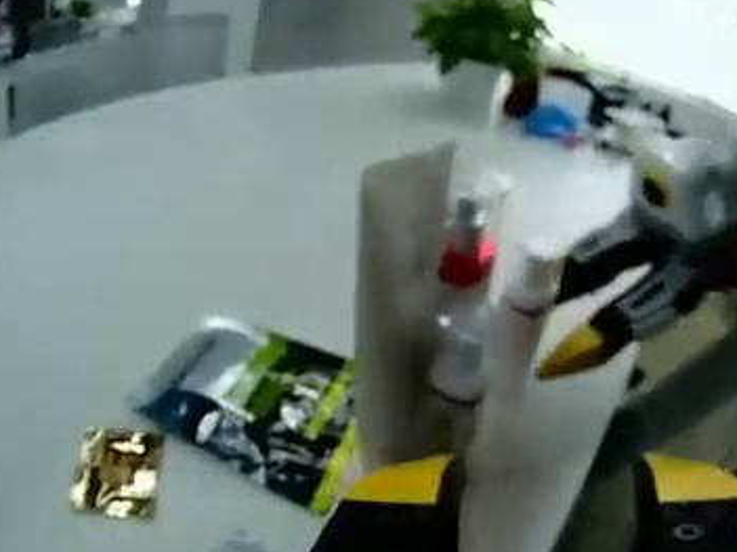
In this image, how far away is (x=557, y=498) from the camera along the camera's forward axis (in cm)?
23.0

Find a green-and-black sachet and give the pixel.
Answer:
(263, 401)

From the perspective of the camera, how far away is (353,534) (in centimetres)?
7.7

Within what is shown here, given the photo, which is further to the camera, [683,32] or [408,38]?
[408,38]

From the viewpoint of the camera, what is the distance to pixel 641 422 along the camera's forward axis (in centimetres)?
26.7

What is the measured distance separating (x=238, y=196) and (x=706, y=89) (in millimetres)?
2216

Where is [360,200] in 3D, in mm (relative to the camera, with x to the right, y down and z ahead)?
(-3, -24, 142)

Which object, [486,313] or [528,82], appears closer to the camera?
[486,313]

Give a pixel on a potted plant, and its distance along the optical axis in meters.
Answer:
(486,28), 0.897 meters

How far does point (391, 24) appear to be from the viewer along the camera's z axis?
8.338 feet

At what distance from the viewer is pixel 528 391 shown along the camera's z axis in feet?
1.003

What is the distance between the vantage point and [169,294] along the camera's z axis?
0.375 meters

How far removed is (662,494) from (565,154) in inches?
34.70

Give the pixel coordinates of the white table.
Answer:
(70, 238)

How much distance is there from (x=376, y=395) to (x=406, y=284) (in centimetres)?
6.2

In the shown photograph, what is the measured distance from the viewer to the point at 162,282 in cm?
38.8

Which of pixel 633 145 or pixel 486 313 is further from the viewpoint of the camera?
pixel 633 145

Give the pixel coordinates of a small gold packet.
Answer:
(118, 469)

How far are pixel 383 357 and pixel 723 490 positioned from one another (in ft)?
0.458

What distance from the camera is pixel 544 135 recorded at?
2.936 feet

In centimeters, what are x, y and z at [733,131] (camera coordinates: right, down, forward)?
(166.4, -72.3, 150.4)
